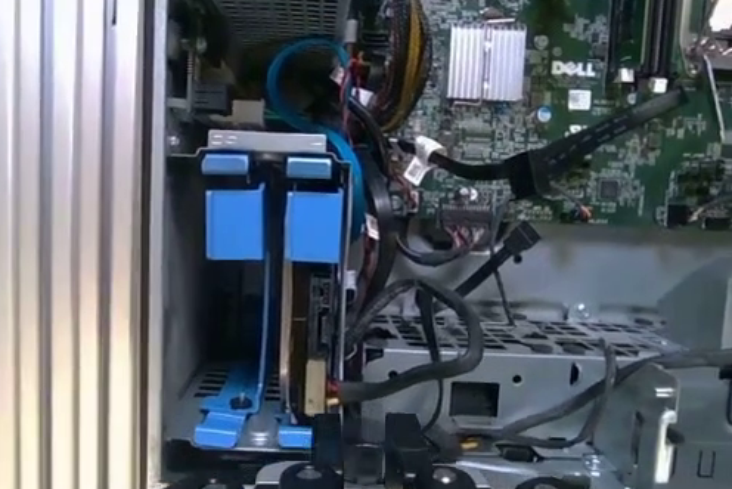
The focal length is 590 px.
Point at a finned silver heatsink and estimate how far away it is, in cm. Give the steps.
Location: (486, 52)
Endpoints: (449, 61), (524, 65)
Span in the image = √((524 - 449)² + (65 - 61)²) = 75 px
Physical span ≈ 4.4 cm
Depth = focal length × physical span / span in the image = 590 × 4.4 / 75 = 34.6 cm
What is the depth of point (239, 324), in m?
0.366
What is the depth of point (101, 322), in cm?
38.1
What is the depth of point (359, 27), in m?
0.343
